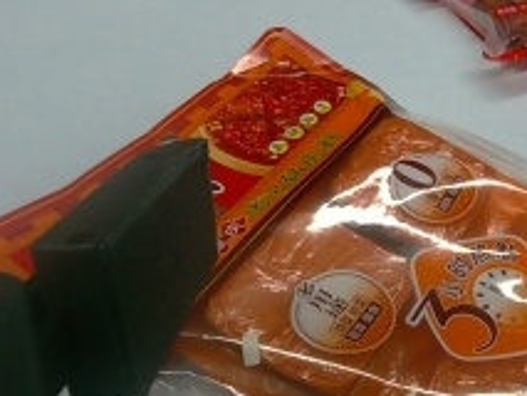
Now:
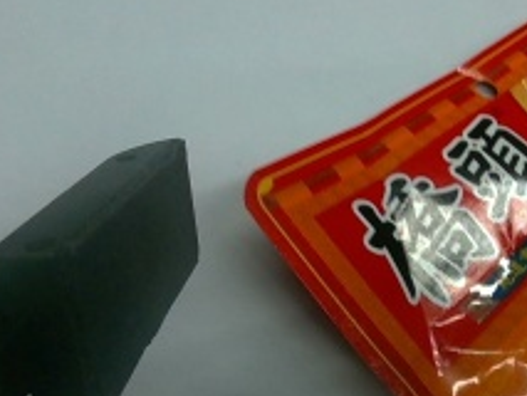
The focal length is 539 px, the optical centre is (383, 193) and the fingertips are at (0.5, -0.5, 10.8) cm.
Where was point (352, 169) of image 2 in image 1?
[46, 218]
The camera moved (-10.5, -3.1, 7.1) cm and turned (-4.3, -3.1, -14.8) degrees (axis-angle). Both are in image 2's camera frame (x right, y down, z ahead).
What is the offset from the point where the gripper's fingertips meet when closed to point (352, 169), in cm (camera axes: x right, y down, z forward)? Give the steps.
Match in image 1: (46, 218)
Lens distortion: small
Without the rotation = (46, 218) rotated by (4.3, 3.1, 14.8) degrees = (93, 97)
Parallax in x = 93 - 352 = -259 px
Pixels from centre = 93 - 383 = -290 px
Depth = (focal length * move right - pixels from centre * move ahead) / parallax = (539 * (-10.5) - (-290) * 7.1) / (-259) = (-5659.5 - (-2059)) / (-259) = -3600.5 / (-259) = 13.9 cm
Right of the camera = (x - centre x) * depth / focal length = (352 - 383) * 13.9 / 539 = -0.8 cm
Down from the camera = (y - centre y) * depth / focal length = (169 - 193) * 13.9 / 539 = -0.6 cm
Offset = (right, down, depth) - fingertips = (-0.8, -0.6, 13.9) - (0.5, -0.5, 10.8) = (-1.3, -0.1, 3.1) cm
Between the fingers? no
